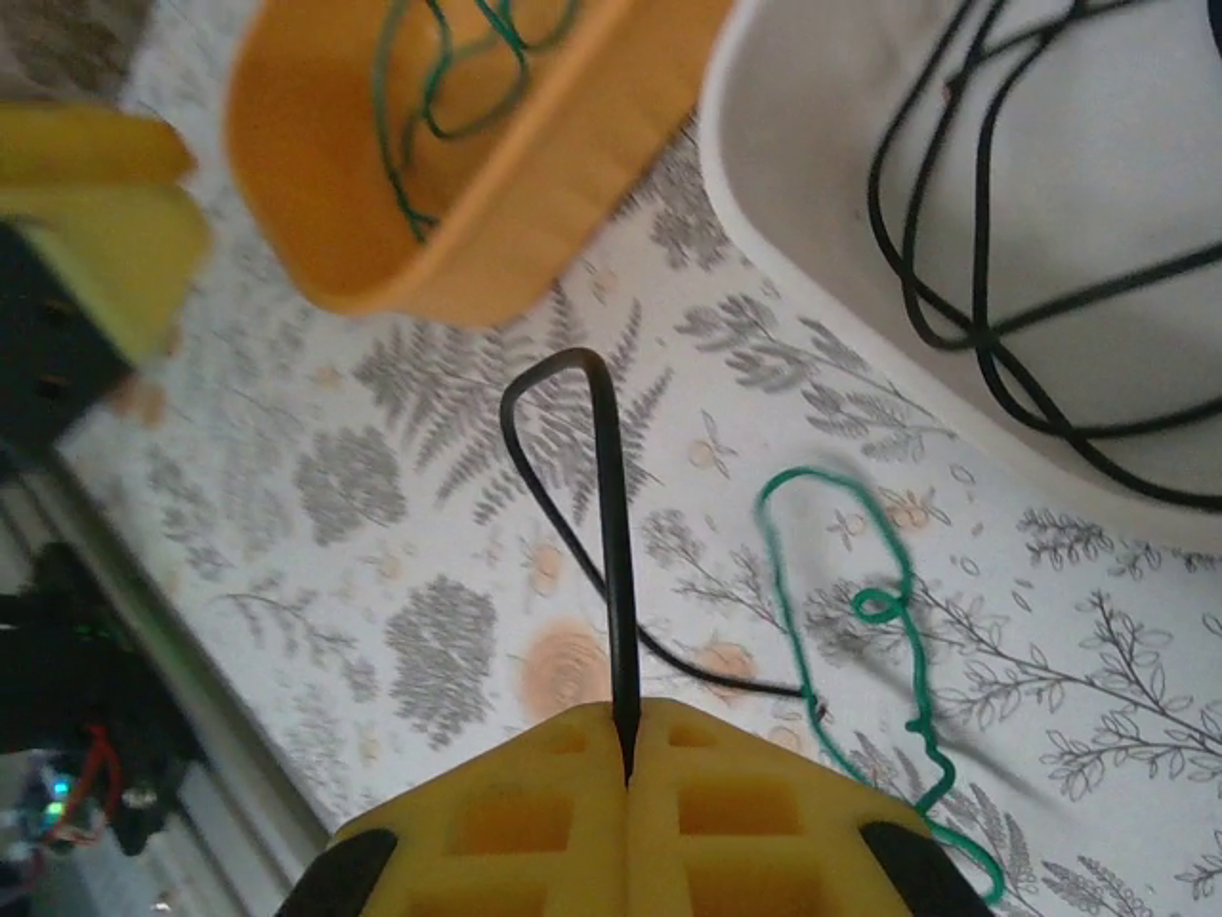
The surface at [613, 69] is 5.1 cm above the tabletop.
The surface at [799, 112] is 4.1 cm above the tabletop.
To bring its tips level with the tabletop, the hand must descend 12.6 cm.
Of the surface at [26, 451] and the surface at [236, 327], the surface at [236, 327] is lower.
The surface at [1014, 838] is 0.0 cm above the tabletop.
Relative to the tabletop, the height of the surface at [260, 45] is 6.3 cm.
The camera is 20.9 cm above the tabletop.
